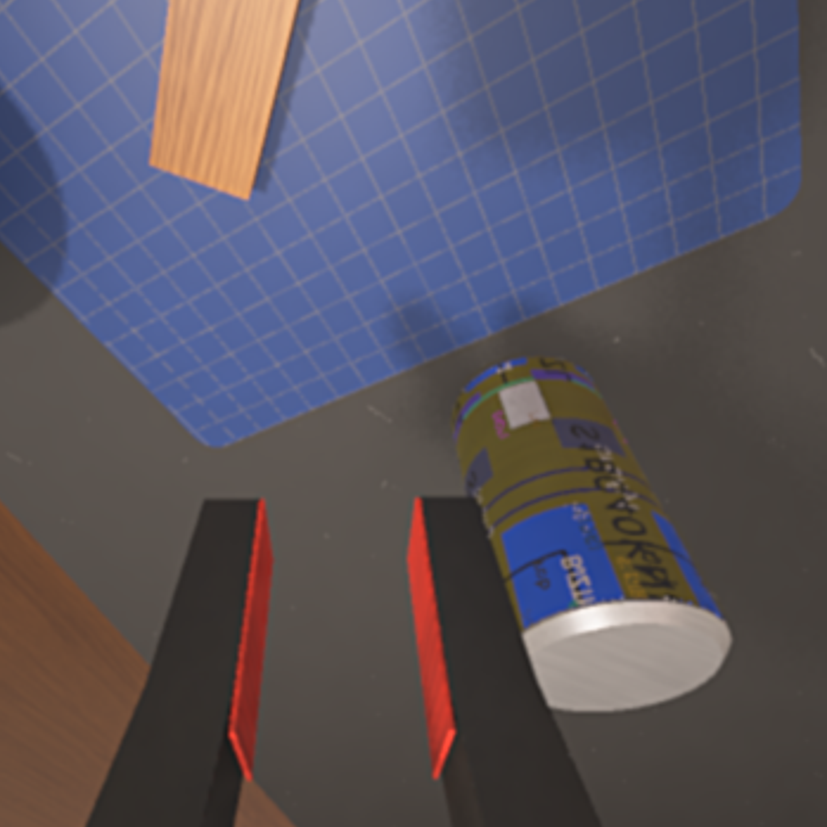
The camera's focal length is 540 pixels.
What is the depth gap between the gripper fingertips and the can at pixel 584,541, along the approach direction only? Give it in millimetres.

The approach-axis offset between the TCP and the can at pixel 584,541 is 36 millimetres.

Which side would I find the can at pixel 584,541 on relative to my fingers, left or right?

With respect to the fingers, the can at pixel 584,541 is located on the right.

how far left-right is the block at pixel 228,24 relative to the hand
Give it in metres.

The lateral shift required before the jaws line up with the block at pixel 228,24 is 0.030 metres left.

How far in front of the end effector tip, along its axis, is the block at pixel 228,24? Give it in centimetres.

Moving straight along its axis, the tool tip reaches the level of the block at pixel 228,24 after 12.2 centimetres.

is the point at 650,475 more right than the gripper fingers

Yes.

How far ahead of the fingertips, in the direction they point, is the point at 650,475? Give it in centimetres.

The approach depth from the fingertips to the point at 650,475 is about 13.1 centimetres.

